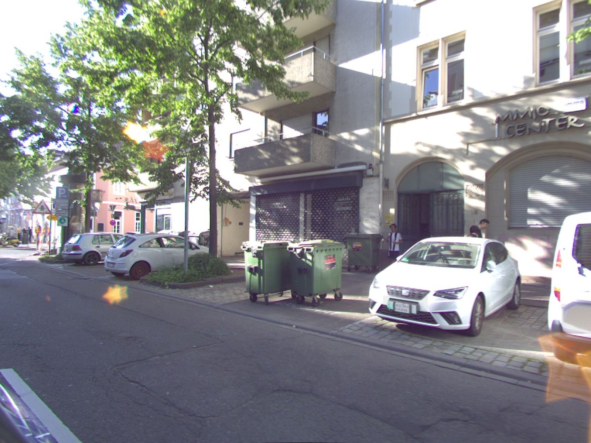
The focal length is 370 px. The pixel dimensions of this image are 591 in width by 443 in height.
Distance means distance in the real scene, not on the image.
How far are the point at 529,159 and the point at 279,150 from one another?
8.67 m

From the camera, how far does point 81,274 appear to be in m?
14.3

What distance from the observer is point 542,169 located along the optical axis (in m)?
10.3

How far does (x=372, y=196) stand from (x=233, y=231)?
402 inches

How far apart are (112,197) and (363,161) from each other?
109ft

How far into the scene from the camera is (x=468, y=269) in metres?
5.69

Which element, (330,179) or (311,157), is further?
(330,179)

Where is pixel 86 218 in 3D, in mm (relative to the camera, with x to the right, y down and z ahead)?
(-10573, -142, 18979)

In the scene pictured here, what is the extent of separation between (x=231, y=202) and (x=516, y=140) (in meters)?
9.06

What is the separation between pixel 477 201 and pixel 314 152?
5868 mm

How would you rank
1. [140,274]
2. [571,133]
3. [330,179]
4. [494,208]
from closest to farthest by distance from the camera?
[571,133] → [494,208] → [140,274] → [330,179]

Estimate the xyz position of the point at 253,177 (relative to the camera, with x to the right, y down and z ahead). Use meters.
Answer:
(-1.98, -2.01, 17.50)

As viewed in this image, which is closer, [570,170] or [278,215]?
[570,170]

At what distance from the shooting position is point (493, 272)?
236 inches

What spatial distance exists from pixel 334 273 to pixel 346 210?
6623mm

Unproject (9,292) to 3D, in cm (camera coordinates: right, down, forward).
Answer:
(-720, 175, 949)

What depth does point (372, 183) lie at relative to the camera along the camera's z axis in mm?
13556

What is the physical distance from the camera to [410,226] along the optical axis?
13432 millimetres

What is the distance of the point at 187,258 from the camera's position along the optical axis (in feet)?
42.2

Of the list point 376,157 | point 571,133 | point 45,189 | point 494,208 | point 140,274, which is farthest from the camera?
point 45,189

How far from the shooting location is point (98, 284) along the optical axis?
1183 cm

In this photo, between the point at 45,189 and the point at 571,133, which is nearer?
the point at 571,133

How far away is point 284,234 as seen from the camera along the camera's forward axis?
64.5ft
